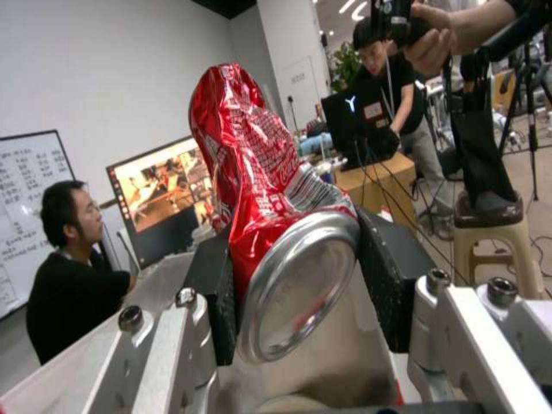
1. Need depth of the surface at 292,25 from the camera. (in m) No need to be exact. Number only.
5.6
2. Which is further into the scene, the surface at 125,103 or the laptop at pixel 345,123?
surface at 125,103
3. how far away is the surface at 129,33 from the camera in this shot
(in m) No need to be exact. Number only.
3.4
